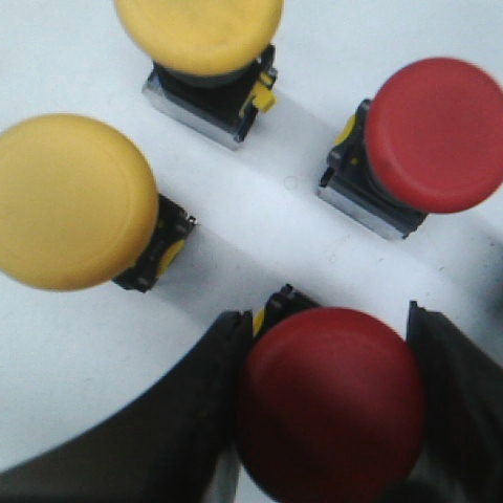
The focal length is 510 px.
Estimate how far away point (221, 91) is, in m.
0.155
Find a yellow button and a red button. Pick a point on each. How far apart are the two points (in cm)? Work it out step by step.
Yellow button: pixel (77, 199), depth ≈ 11.1 cm
Red button: pixel (439, 128), depth ≈ 12.5 cm
Difference in the image plane ≈ 8.3 cm
Depth difference = 12.5 - 11.1 = 1.4 cm
Distance = sqrt(difference in the image plane^2 + depth difference^2) = sqrt(8.3^2 + 1.4^2) = 8.4 cm
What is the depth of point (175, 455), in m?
0.066
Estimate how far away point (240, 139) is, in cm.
17.7
